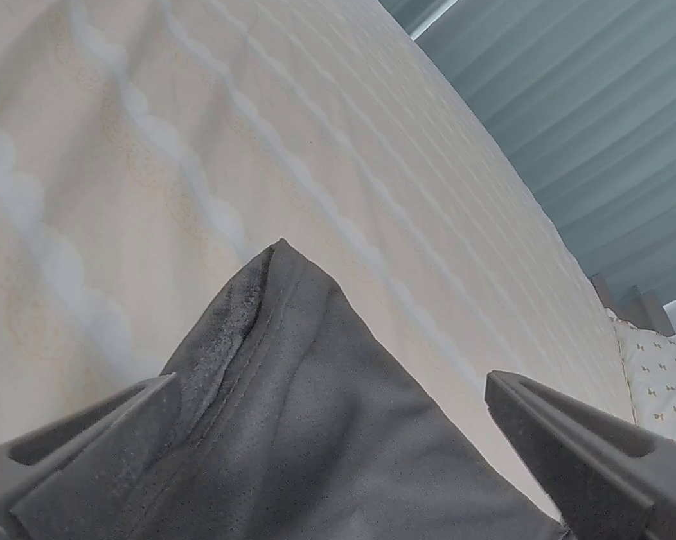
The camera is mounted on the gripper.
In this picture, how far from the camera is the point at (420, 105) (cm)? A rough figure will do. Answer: Approximately 51 cm.
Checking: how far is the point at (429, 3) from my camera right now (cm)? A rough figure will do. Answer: The point at (429, 3) sits about 102 cm away.
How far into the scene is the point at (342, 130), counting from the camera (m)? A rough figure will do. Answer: Estimated at 0.28 m.
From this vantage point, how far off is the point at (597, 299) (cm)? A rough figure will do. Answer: Estimated at 111 cm.
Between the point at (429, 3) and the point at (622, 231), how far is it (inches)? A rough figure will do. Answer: Straight line: 52 in.
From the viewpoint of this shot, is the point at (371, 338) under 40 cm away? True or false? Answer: True.
